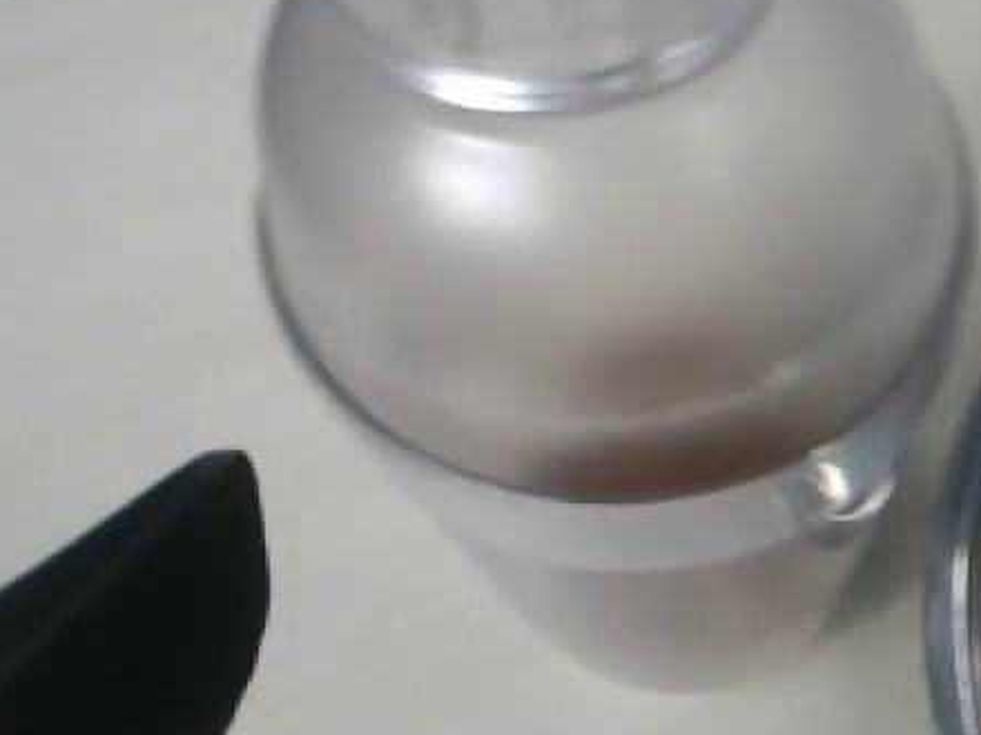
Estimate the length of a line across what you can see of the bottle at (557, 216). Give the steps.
Actual size ≈ 20.6 cm
Edges: (265, 233), (968, 194)
Size in pixels = √((968 - 265)² + (233 - 194)²) = 704 px
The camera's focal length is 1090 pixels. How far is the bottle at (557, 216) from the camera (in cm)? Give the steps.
Distance from the camera = focal length × actual size / size in pixels = 1090 × 20.6 / 704 = 31.9 cm
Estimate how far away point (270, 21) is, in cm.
37.4
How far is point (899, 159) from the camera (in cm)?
32.3
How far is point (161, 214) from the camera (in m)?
0.332
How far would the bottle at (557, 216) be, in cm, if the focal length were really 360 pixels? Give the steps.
Distance from the camera = focal length × actual size / size in pixels = 360 × 20.6 / 704 = 10.5 cm
